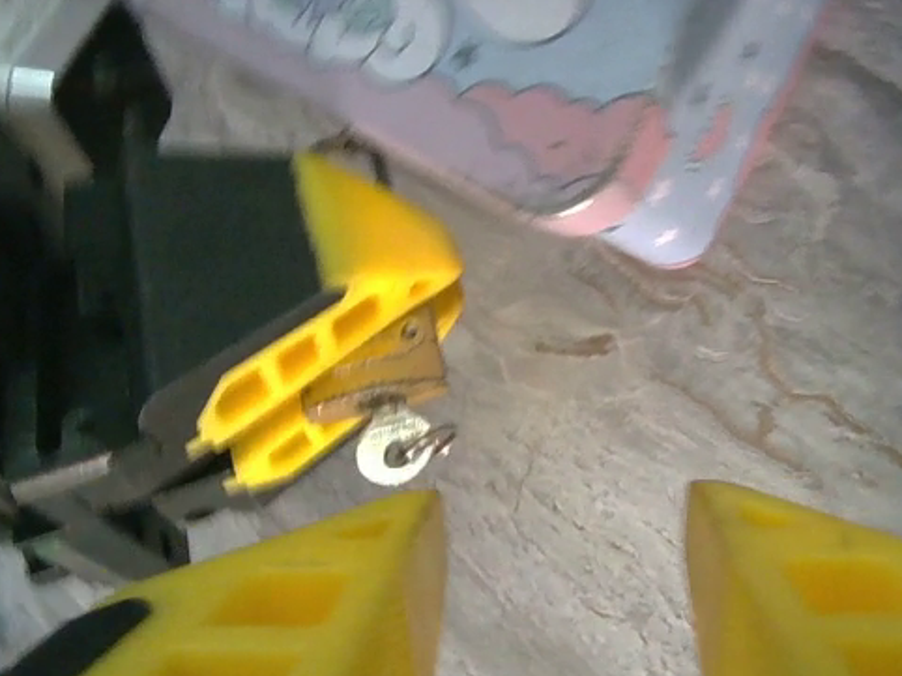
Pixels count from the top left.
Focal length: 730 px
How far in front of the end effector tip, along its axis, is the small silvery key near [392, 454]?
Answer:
2.6 in
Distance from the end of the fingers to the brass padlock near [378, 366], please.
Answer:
2.7 in
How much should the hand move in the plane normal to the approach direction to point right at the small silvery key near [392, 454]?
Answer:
1.6 in to the left and 1.9 in down
